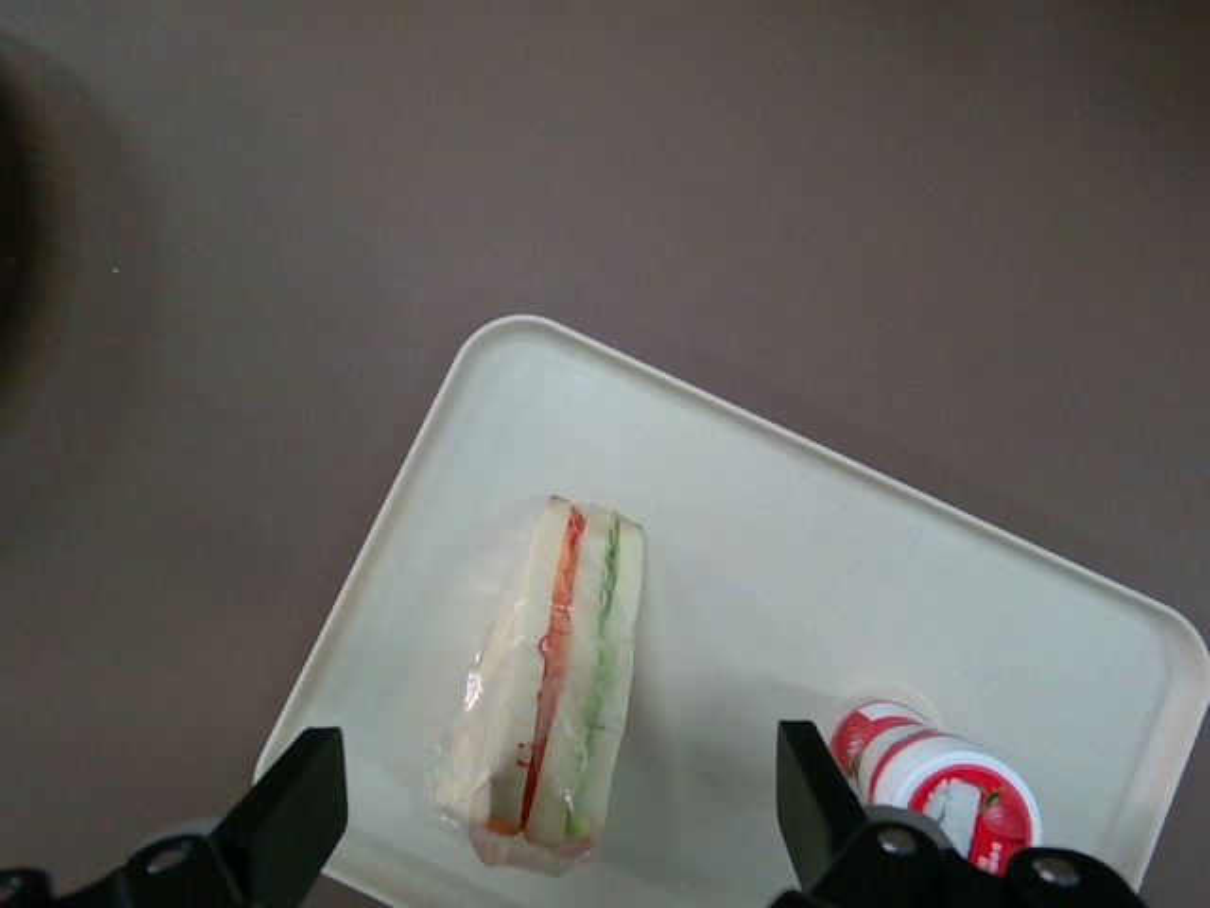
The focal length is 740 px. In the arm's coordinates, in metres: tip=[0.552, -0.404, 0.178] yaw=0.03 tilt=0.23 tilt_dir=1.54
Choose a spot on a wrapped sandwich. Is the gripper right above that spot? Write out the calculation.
Wrapped sandwich: pixel (551, 691)
Where the gripper would land: (571, 628)
Gap right in the image ≈ -0.007 m
Gap up in the image ≈ -0.019 m
Image right, in the arm's axes = (cos(yaw), sin(yaw)) = (cos(0.03), sin(0.03)) = (1.000, 0.030)
Image up, in the arm's axes = (-sin(yaw), cos(yaw)) = (-0.030, 1.000)
Move = gap right × image right + gap up × image up = -0.007 × (1.000, 0.030) + (-0.019) × (-0.030, 1.000) = (-0.006, -0.019) m
New position = tip + move = (0.552, -0.404) + (-0.006, -0.019) = (0.546, -0.423) m
Distance to move = √((-0.006)² + (-0.019)²) = 0.01992 m
Lined up (within 0.02 m)? 0.01992 < 0.02, so yes
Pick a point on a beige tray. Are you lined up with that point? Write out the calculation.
Beige tray: pixel (757, 549)
Where the gripper would land: (571, 628)
Gap right in the image ≈ 0.083 m
Gap up in the image ≈ 0.023 m
Image right, in the arm's axes = (cos(yaw), sin(yaw)) = (cos(0.03), sin(0.03)) = (1.000, 0.030)
Image up, in the arm's axes = (-sin(yaw), cos(yaw)) = (-0.030, 1.000)
Move = gap right × image right + gap up × image up = 0.083 × (1.000, 0.030) + 0.023 × (-0.030, 1.000) = (0.082, 0.025) m
New position = tip + move = (0.552, -0.404) + (0.082, 0.025) = (0.634, -0.379) m
Distance to move = √(0.082² + 0.025²) = 0.086 m
Lined up (within 0.02 m)? 0.086 ≥ 0.02, so no
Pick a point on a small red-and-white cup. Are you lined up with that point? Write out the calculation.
Small red-and-white cup: pixel (936, 780)
Where the gripper would land: (571, 628)
Gap right in the image ≈ 0.118 m
Gap up in the image ≈ -0.047 m
Image right, in the arm's axes = (cos(yaw), sin(yaw)) = (cos(0.03), sin(0.03)) = (1.000, 0.030)
Image up, in the arm's axes = (-sin(yaw), cos(yaw)) = (-0.030, 1.000)
Move = gap right × image right + gap up × image up = 0.118 × (1.000, 0.030) + (-0.047) × (-0.030, 1.000) = (0.119, -0.043) m
New position = tip + move = (0.552, -0.404) + (0.119, -0.043) = (0.671, -0.447) m
Distance to move = √(0.119² + (-0.043)²) = 0.127 m
Lined up (within 0.02 m)? 0.127 ≥ 0.02, so no
